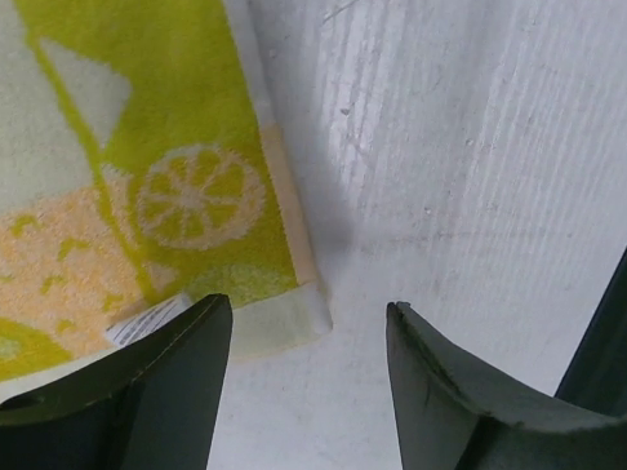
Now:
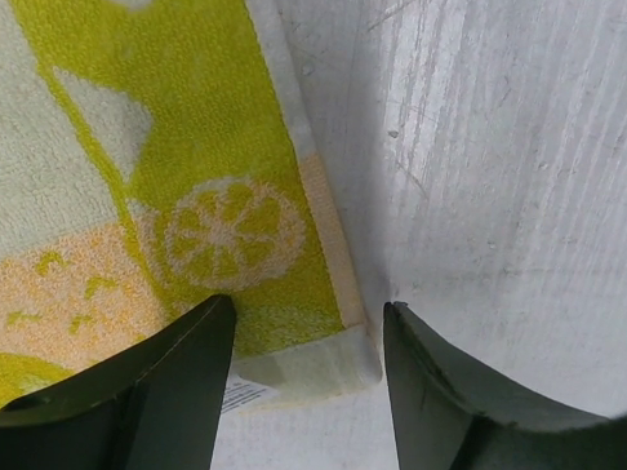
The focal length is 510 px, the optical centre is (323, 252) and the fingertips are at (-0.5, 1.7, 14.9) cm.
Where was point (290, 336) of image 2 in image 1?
[250, 293]
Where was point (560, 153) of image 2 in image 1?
[483, 131]
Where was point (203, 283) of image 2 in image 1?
[171, 244]
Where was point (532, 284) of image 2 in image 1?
[461, 246]
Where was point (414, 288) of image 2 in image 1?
[362, 250]
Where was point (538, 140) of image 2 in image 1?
[465, 119]
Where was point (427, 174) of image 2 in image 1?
[374, 148]
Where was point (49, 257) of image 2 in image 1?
[24, 220]
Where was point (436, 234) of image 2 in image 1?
[381, 200]
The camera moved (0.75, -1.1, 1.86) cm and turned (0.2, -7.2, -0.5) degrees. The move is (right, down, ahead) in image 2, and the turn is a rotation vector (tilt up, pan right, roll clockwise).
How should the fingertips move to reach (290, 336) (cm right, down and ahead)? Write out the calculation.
Same point in image 1: (250, 293)
Lens distortion: small
With the camera's turn undone = (250, 293) rotated by (-0.2, 7.2, 0.5) degrees = (314, 294)
Disparity in y = 294 - 336 = -42 px
Pixels from centre = 294 - 252 = 42 px
Depth = (focal length × move down - pixels from centre × move ahead) / disparity = (510 × (-1.1) - 42 × 1.86) / (-42) = (-561 - 78.12) / (-42) = -639.12 / (-42) = 15.2 cm
Right of the camera = (x - centre x) × depth / focal length = (290 - 323) × 15.2 / 510 = -1.0 cm
Down from the camera = (y - centre y) × depth / focal length = (336 - 252) × 15.2 / 510 = 2.5 cm
Offset = (right, down, depth) - fingertips = (-1.0, 2.5, 15.2) - (-0.5, 1.7, 14.9) = (-0.5, 0.8, 0.3) cm
Between the fingers? yes
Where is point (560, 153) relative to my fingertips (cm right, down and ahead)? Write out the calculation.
Same point in image 1: (483, 131)
Lens distortion: small
With the camera's turn undone = (483, 131) rotated by (-0.2, 7.2, 0.5) degrees = (558, 129)
Disparity in y = 129 - 153 = -24 px
Pixels from centre = 129 - 252 = -123 px
Depth = (focal length × move down - pixels from centre × move ahead) / disparity = (510 × (-1.1) - (-123) × 1.86) / (-24) = (-561 - (-228.78)) / (-24) = -332.22 / (-24) = 13.8 cm
Right of the camera = (x - centre x) × depth / focal length = (560 - 323) × 13.8 / 510 = 6.4 cm
Down from the camera = (y - centre y) × depth / focal length = (153 - 252) × 13.8 / 510 = -2.7 cm
Offset = (right, down, depth) - fingertips = (6.4, -2.7, 13.8) - (-0.5, 1.7, 14.9) = (6.9, -4.4, -1.1) cm
Between the fingers? no
